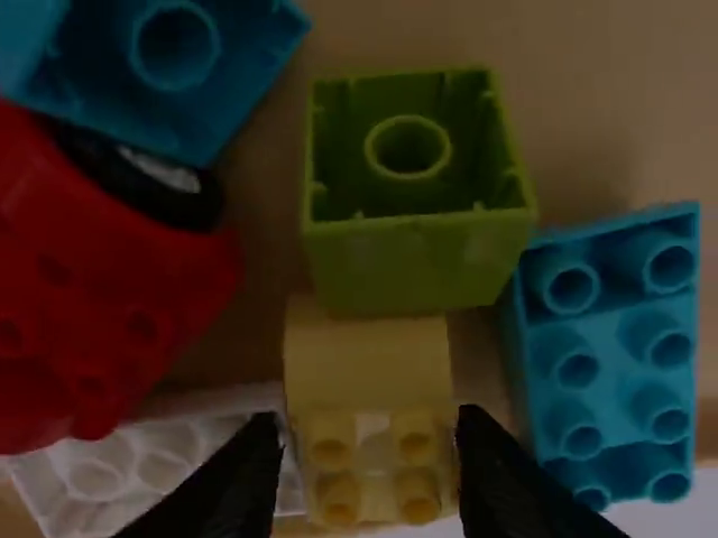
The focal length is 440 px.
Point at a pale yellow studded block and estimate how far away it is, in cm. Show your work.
Location: (375, 448)
Edges: (287, 414), (455, 409)
Span in pixels = sqrt((455 - 287)^2 + (414 - 409)^2) = 168 px
Real span ≈ 3.3 cm
Distance from the camera = focal length * real span / span in pixels = 440 * 3.3 / 168 = 8.6 cm
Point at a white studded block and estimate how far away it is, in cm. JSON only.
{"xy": [146, 460], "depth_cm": 9.6}
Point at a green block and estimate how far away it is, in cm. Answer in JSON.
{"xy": [415, 251], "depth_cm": 6.4}
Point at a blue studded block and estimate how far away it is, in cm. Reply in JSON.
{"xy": [615, 364], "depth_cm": 8.1}
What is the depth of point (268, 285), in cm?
9.5
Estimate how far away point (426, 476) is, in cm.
8.9
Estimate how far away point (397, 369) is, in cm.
8.4
